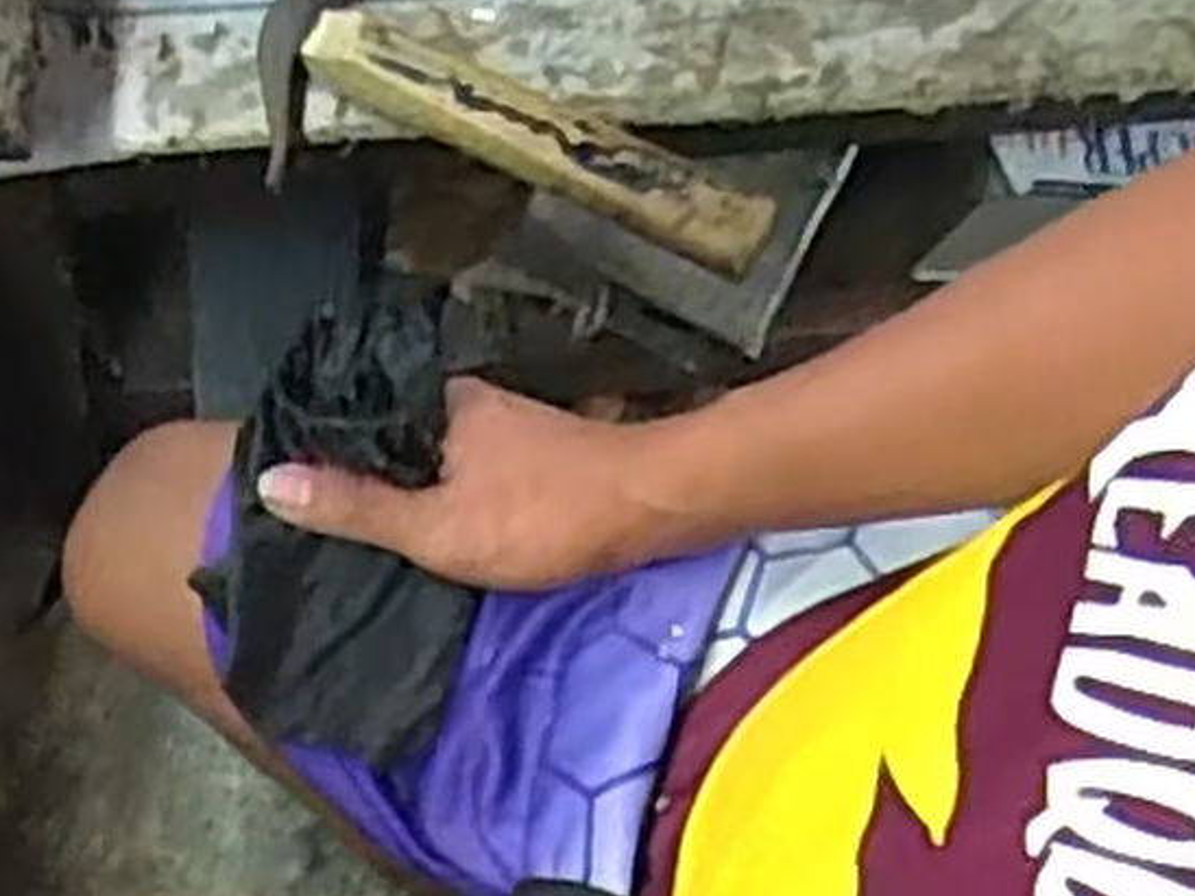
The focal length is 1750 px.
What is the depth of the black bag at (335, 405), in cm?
64.2
